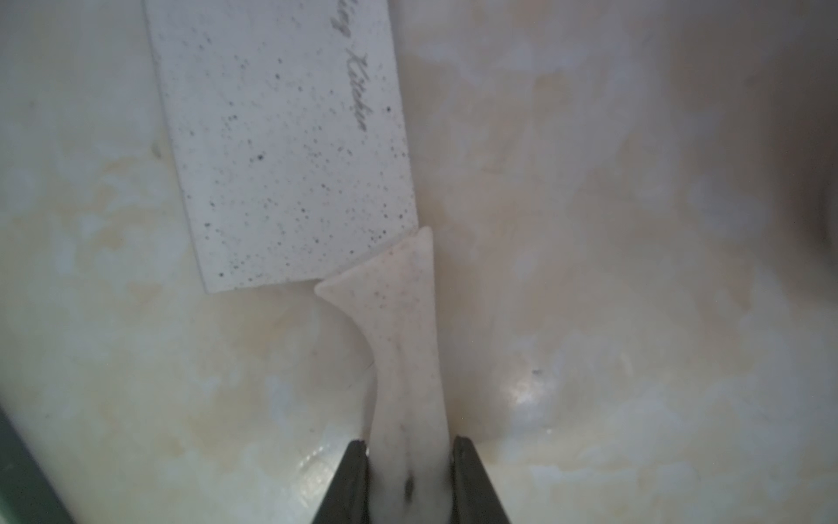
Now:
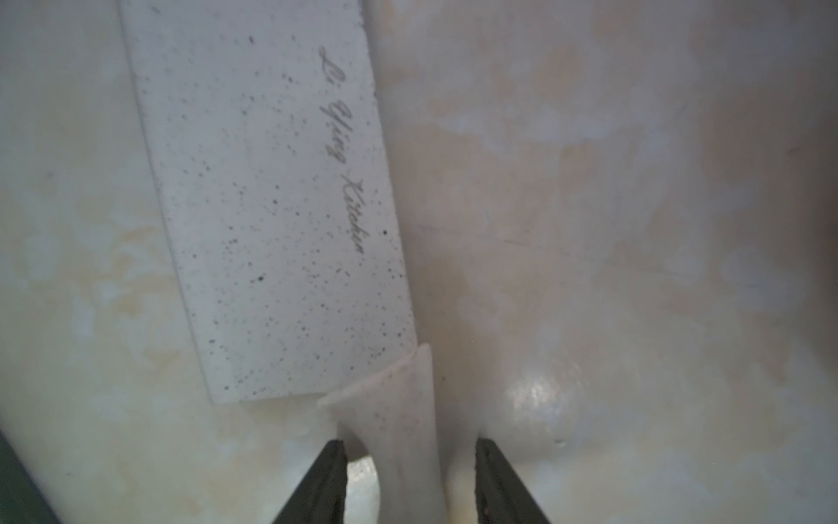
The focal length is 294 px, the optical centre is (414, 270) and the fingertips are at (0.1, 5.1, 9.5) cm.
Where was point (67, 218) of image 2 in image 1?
[51, 148]
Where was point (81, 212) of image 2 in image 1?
[65, 142]
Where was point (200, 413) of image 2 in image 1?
[183, 349]
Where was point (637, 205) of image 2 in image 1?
[606, 134]
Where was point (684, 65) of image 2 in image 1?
out of view
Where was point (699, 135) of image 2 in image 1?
[663, 64]
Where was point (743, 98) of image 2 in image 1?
[703, 28]
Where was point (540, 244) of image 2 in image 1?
[515, 172]
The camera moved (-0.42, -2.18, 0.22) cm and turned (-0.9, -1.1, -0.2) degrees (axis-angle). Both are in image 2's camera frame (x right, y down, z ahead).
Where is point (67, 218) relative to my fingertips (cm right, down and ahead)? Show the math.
In image 1: (51, 148)
Lens distortion: small
Corrected for the turn = (51, 148) rotated by (0.9, 1.1, 0.2) degrees = (63, 144)
Shift in y = 144 − 218 = -74 px
Pixels from centre = 144 − 270 = -126 px
Depth = (focal length × move down − pixels from centre × move ahead) ÷ shift = (294 × (-2.18) − (-126) × 0.22) ÷ (-74) = (-640.92 − (-27.72)) ÷ (-74) = -613.2 ÷ (-74) = 8.3 cm
Right of the camera = (x − centre x) × depth ÷ focal length = (67 − 414) × 8.3 ÷ 294 = -9.8 cm
Down from the camera = (y − centre y) × depth ÷ focal length = (218 − 270) × 8.3 ÷ 294 = -1.5 cm
Offset = (right, down, depth) − fingertips = (-9.8, -1.5, 8.3) − (0.1, 5.1, 9.5) = (-9.9, -6.6, -1.2) cm
Between the fingers? no
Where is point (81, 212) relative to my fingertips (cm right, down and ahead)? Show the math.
In image 1: (65, 142)
Lens distortion: small
Corrected for the turn = (65, 142) rotated by (0.9, 1.1, 0.2) degrees = (76, 138)
Shift in y = 138 − 212 = -74 px
Pixels from centre = 138 − 270 = -132 px
Depth = (focal length × move down − pixels from centre × move ahead) ÷ shift = (294 × (-2.18) − (-132) × 0.22) ÷ (-74) = (-640.92 − (-29.04)) ÷ (-74) = -611.88 ÷ (-74) = 8.3 cm
Right of the camera = (x − centre x) × depth ÷ focal length = (81 − 414) × 8.3 ÷ 294 = -9.4 cm
Down from the camera = (y − centre y) × depth ÷ focal length = (212 − 270) × 8.3 ÷ 294 = -1.6 cm
Offset = (right, down, depth) − fingertips = (-9.4, -1.6, 8.3) − (0.1, 5.1, 9.5) = (-9.5, -6.7, -1.2) cm
Between the fingers? no
